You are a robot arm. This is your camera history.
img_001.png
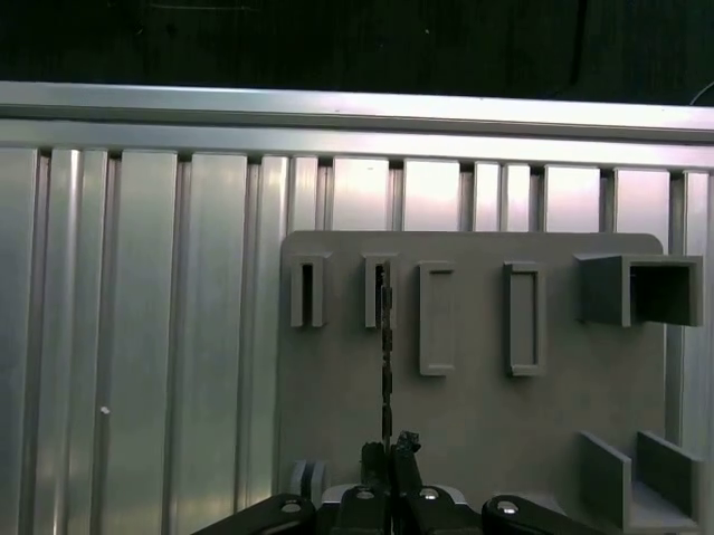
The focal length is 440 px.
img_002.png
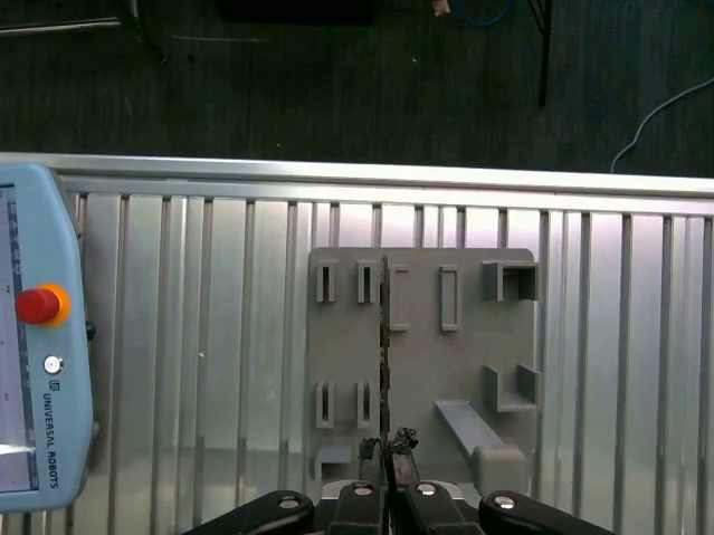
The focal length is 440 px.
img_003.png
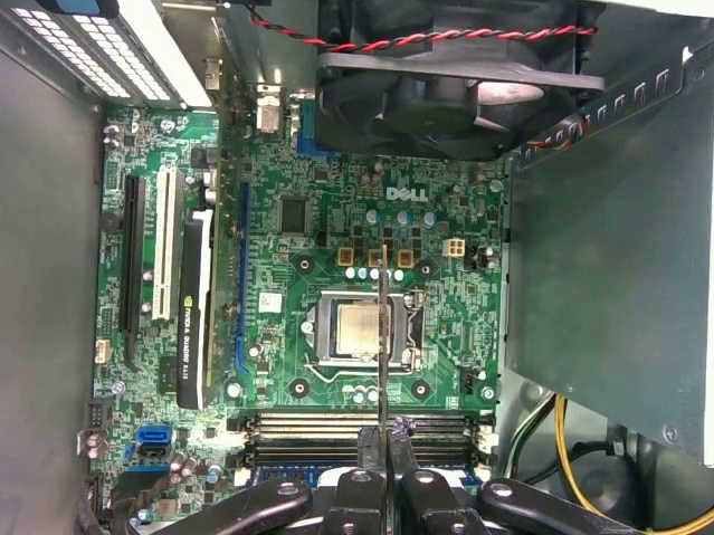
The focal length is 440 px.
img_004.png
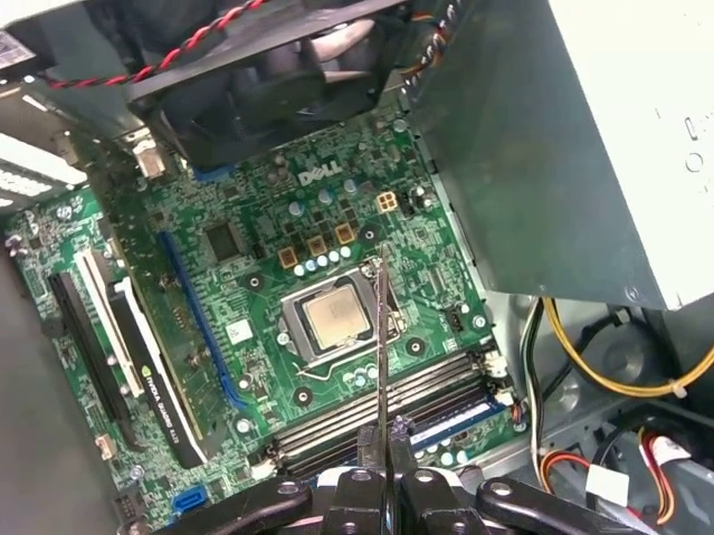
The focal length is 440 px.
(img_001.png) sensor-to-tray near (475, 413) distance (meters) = 0.237
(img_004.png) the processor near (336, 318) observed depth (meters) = 0.264
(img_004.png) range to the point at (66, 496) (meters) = 0.219
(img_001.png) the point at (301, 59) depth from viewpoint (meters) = 1.070
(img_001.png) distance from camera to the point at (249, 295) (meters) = 0.244
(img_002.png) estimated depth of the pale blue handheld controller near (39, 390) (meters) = 0.364
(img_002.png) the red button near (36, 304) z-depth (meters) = 0.346
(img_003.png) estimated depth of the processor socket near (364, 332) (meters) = 0.266
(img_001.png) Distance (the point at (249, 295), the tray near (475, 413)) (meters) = 0.138
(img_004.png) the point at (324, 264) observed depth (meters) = 0.262
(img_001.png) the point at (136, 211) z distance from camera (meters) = 0.245
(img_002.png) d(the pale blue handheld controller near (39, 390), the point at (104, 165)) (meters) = 0.206
